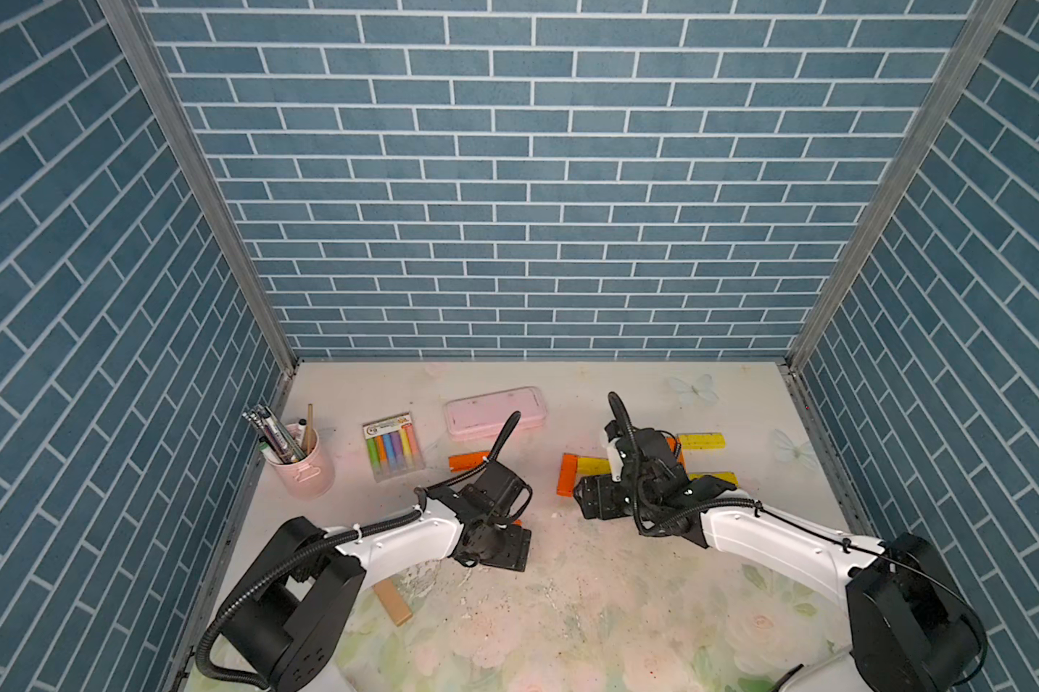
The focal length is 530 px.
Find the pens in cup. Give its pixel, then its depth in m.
(276, 440), 0.932 m
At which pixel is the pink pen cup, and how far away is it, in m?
(311, 477), 0.942 m
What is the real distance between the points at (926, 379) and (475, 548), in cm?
78.2
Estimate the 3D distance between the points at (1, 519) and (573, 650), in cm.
74.0
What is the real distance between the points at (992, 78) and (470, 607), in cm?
110.4
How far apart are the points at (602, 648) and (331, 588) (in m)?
0.527
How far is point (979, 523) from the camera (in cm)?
77.6
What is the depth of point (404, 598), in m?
0.886
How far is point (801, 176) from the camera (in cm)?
93.8
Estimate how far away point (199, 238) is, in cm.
94.7
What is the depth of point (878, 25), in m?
0.771
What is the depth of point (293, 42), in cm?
77.9
